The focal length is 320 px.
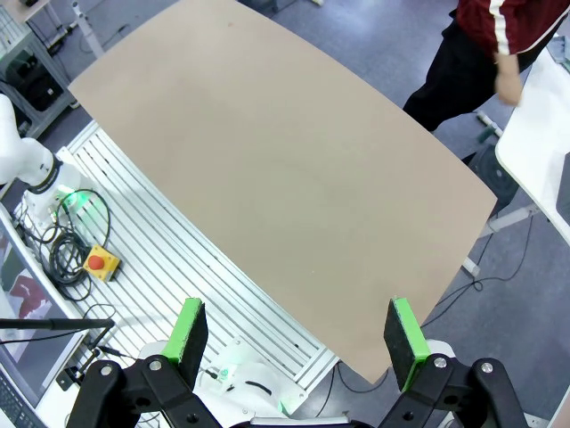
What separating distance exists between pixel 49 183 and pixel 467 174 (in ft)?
3.768

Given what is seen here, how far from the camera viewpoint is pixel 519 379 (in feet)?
4.779

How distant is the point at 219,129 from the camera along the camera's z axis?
768 millimetres

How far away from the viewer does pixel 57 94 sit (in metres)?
1.649

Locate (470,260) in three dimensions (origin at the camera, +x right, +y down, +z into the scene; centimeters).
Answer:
(104.0, 21.9, 162.1)

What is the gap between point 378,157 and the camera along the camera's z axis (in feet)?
2.530

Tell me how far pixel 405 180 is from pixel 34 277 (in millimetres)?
1057

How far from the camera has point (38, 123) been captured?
160.7 centimetres

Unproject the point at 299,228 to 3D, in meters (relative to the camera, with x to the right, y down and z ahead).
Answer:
(0.028, 0.015, 0.717)

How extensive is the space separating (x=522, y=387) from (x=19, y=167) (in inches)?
100.97

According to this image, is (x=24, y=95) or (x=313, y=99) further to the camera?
(x=24, y=95)

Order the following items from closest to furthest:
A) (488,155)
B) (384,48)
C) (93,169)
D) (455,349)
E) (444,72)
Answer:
(93,169) < (444,72) < (488,155) < (455,349) < (384,48)

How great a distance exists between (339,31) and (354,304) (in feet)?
6.706

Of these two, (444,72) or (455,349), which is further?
(455,349)

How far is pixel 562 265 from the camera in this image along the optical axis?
1652mm

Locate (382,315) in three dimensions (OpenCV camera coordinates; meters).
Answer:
(0.212, 0.207, 0.678)

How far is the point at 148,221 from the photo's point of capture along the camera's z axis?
843 mm

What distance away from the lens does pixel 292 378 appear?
0.760 meters

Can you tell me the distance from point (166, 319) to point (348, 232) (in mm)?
514

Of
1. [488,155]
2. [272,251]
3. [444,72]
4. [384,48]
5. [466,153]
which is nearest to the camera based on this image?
[272,251]

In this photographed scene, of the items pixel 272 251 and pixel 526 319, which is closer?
pixel 272 251

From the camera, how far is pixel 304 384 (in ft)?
2.478

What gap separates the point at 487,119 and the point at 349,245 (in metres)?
1.820
